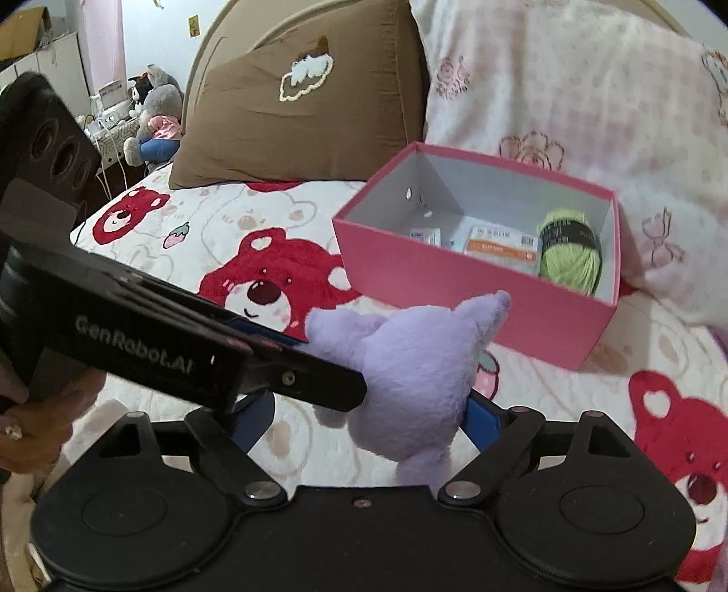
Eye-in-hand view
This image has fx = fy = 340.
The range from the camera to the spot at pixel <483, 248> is 353 mm.
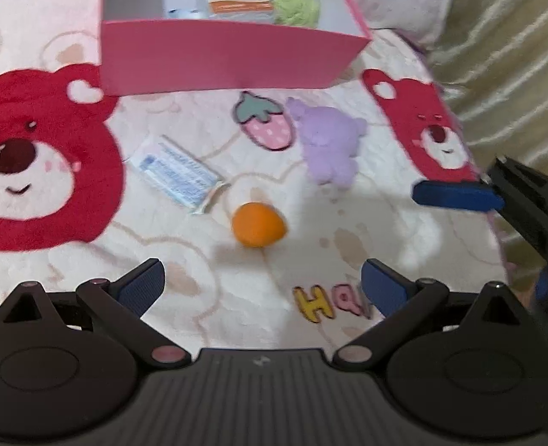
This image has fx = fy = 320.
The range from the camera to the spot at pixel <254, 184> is 320 mm.
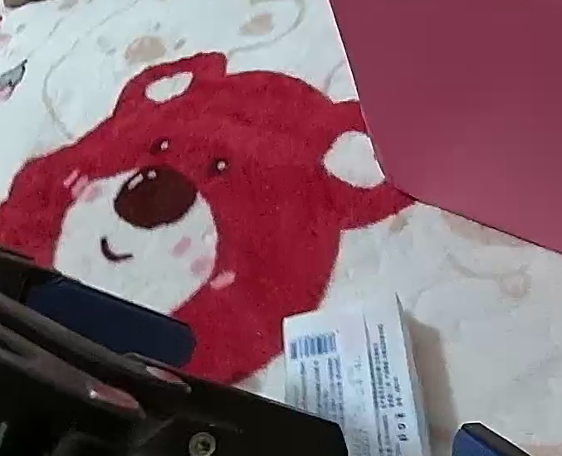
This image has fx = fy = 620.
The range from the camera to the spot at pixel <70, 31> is 547 mm.
